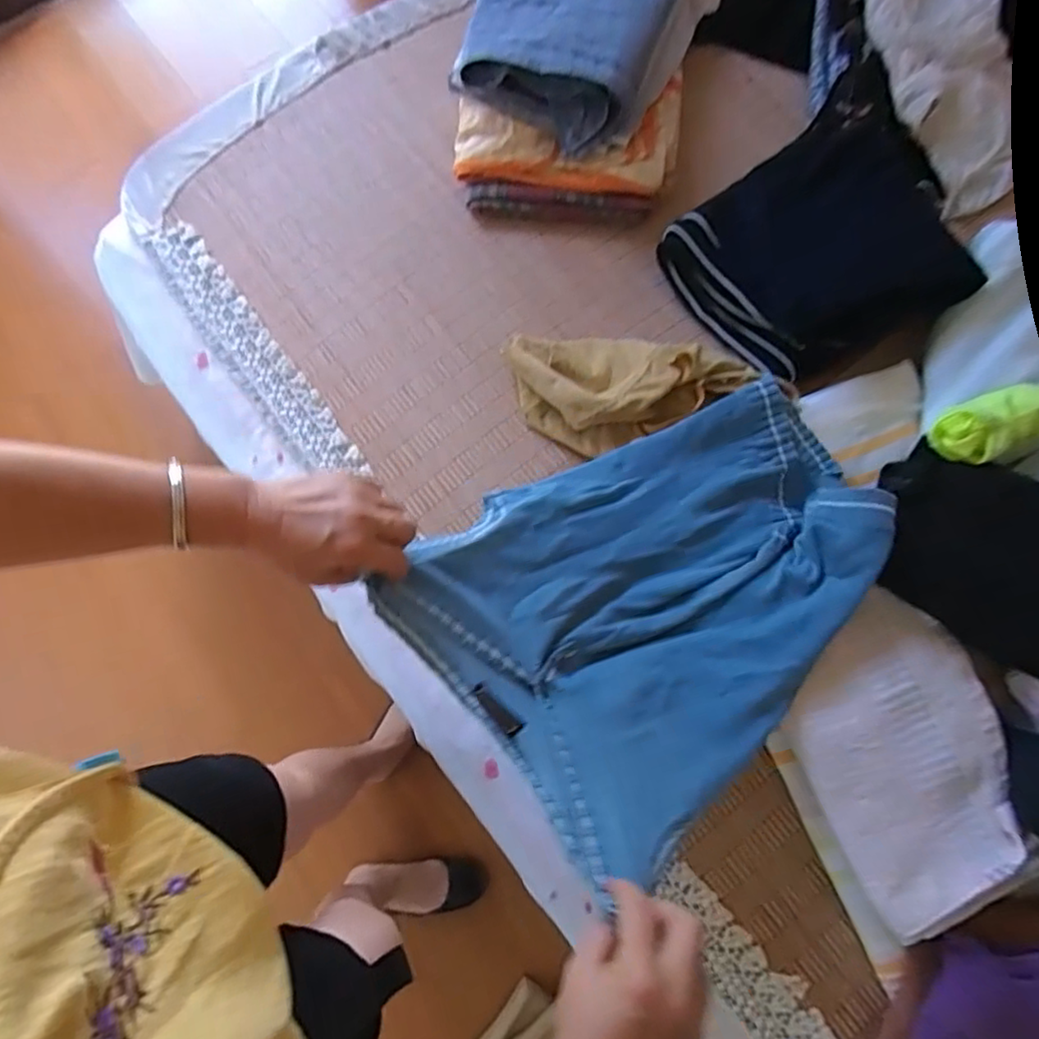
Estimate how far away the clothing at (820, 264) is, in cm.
70.7
